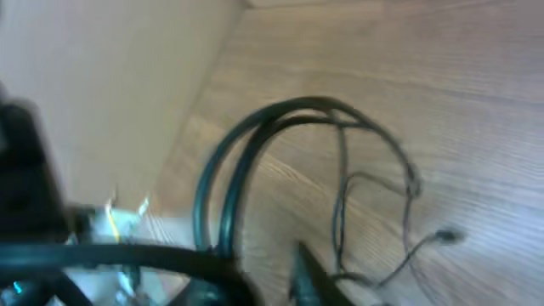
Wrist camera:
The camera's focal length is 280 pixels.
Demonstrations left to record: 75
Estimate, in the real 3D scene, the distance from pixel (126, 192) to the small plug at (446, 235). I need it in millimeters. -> Approximately 841 mm.
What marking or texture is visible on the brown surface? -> The brown surface has a streaked pattern resembling wood grain.
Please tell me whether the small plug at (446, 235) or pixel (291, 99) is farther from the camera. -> Pixel (291, 99).
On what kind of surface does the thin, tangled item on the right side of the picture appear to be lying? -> It appears to be lying on a brown surface that looks like wood.
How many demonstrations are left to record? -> There are 75 demonstrations left to record.
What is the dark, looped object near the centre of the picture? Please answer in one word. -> Cable
